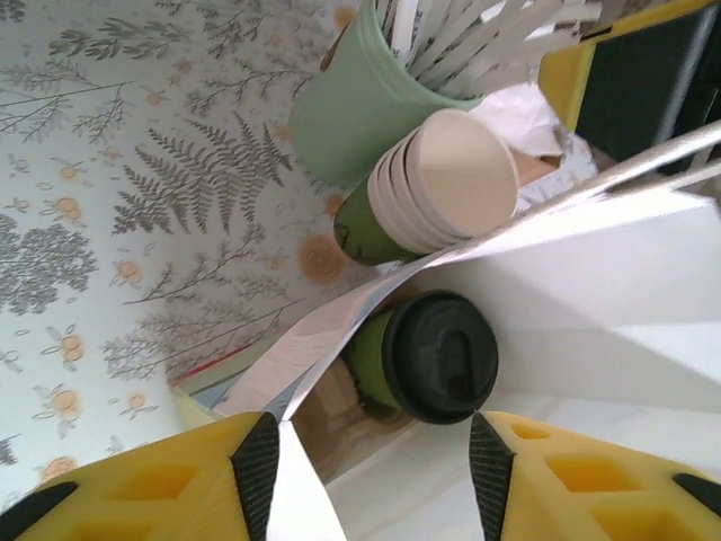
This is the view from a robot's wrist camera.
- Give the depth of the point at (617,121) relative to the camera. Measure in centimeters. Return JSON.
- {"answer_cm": 17.3}
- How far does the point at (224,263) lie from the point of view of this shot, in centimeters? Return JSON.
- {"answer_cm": 35.3}
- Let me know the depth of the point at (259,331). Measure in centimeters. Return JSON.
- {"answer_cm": 35.5}
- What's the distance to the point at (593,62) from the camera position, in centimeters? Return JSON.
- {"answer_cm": 17.0}
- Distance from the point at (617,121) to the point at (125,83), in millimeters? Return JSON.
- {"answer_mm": 347}
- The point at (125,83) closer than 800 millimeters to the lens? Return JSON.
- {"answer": true}
